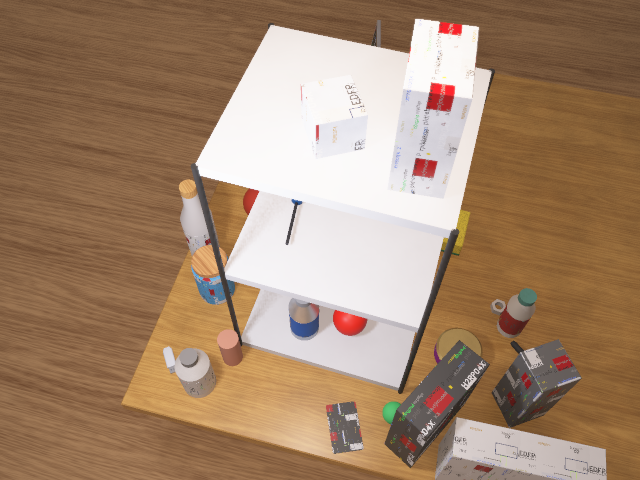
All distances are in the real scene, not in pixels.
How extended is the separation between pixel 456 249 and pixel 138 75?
1.920 m

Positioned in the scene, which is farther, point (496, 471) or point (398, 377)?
point (398, 377)

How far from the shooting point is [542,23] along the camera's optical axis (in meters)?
2.878

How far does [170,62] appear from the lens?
8.922 ft

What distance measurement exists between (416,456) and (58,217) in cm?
175.6

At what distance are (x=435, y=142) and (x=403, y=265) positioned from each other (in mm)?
350

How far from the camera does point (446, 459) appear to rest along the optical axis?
950 millimetres

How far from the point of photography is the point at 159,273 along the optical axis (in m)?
2.138

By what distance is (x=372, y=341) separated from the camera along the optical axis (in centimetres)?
115.3

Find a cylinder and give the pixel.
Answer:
[230, 347]

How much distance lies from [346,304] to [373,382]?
0.272 metres

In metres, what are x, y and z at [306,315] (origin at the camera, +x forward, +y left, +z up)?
(1.076, 0.024, -0.132)

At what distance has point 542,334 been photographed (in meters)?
1.180

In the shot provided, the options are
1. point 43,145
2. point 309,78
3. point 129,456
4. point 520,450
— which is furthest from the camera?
point 43,145

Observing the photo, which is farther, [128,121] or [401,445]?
[128,121]

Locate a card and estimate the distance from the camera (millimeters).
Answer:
[344,427], 1081 millimeters

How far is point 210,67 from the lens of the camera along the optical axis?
2703 mm

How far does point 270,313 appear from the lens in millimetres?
1184

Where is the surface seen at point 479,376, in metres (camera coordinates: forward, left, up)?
(0.933, -0.242, -0.207)
